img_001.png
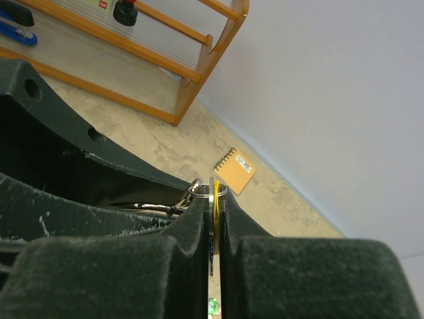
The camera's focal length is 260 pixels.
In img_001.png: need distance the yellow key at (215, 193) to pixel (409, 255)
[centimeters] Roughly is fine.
80
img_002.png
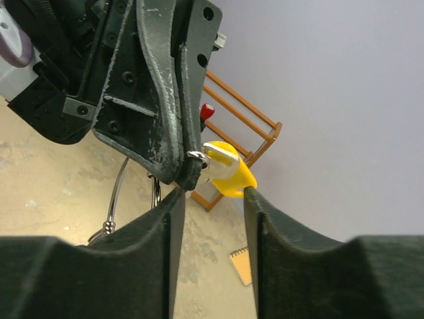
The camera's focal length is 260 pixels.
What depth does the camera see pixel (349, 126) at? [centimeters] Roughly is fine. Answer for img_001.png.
58
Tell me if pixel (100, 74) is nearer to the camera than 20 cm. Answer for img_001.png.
nope
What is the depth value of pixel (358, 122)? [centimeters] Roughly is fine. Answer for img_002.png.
61
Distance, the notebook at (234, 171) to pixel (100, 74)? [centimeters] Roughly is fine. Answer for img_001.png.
38
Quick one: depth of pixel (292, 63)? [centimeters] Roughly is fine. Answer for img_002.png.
71
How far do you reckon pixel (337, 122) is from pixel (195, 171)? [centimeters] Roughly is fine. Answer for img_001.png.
34
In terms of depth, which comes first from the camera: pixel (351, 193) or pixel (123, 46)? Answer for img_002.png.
pixel (123, 46)
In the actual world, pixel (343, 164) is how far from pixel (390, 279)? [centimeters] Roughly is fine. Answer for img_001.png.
67
